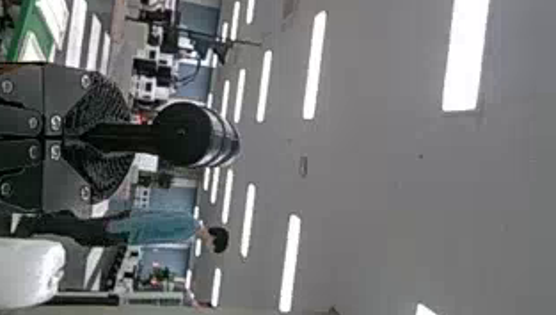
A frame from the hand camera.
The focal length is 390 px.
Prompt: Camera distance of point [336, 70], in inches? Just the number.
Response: 159.7

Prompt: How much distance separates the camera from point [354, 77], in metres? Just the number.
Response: 3.659

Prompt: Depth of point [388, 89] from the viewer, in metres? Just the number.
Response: 3.074

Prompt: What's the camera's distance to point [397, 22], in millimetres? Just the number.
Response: 3058

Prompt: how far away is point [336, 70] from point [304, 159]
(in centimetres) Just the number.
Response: 115.9

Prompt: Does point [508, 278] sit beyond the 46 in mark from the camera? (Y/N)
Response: Y.

